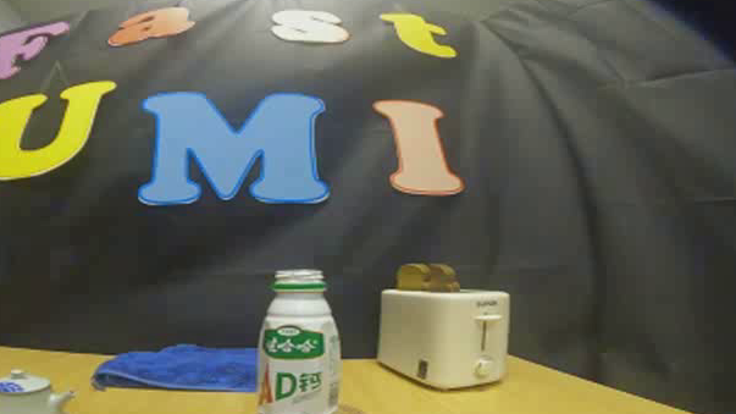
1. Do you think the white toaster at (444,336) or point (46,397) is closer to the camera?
point (46,397)
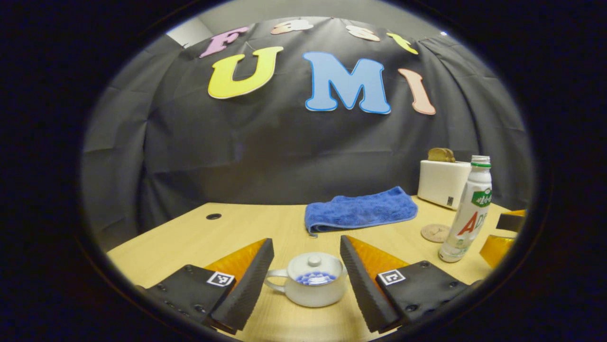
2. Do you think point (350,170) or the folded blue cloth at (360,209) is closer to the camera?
the folded blue cloth at (360,209)
